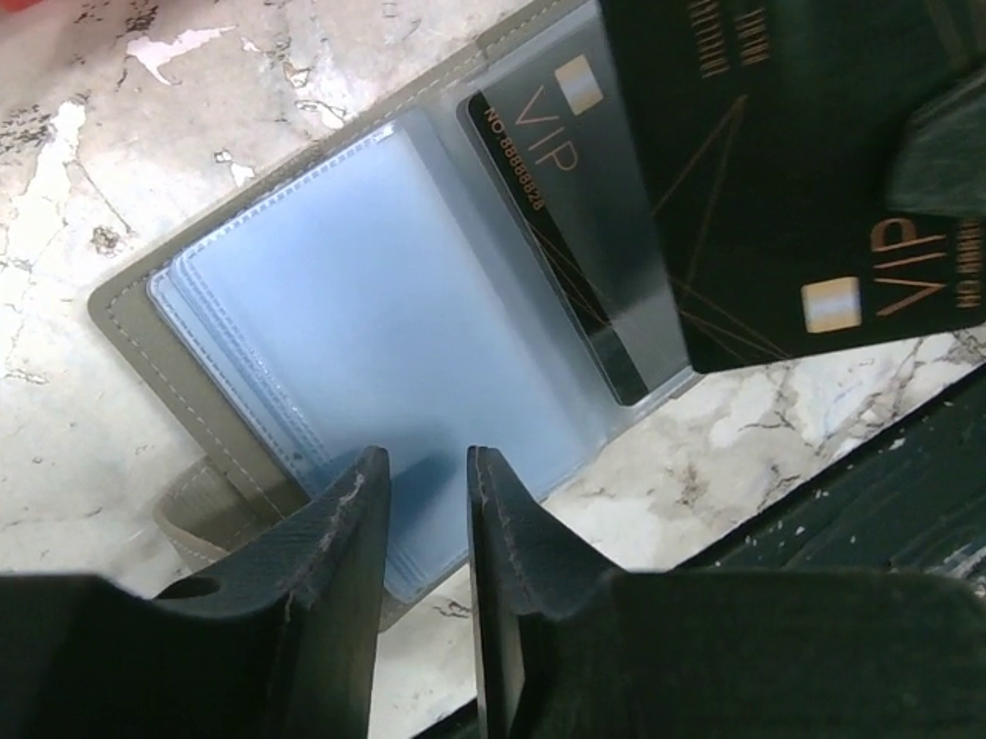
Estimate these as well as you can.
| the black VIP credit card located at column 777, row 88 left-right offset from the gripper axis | right by 6cm |
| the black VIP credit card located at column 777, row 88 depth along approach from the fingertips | 2cm |
